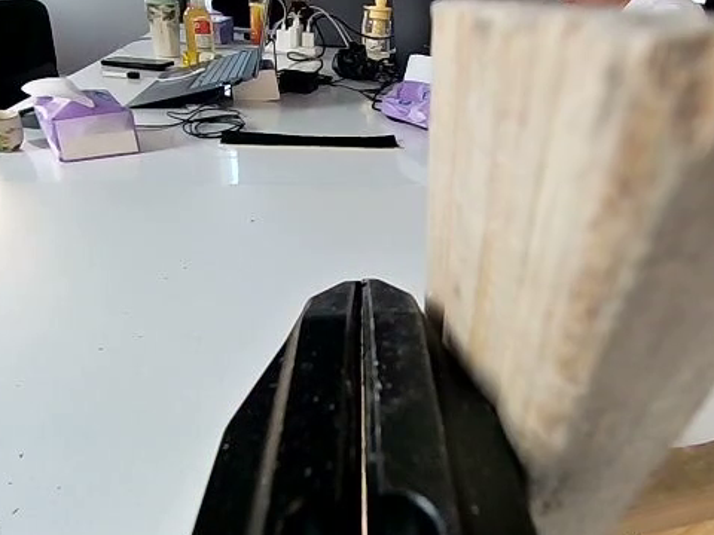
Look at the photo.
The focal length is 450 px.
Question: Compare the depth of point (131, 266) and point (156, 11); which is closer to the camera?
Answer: Point (131, 266)

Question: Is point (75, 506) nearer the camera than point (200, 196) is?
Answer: Yes

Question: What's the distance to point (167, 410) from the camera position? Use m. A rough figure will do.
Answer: Roughly 0.27 m

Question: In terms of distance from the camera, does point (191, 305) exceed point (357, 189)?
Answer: No

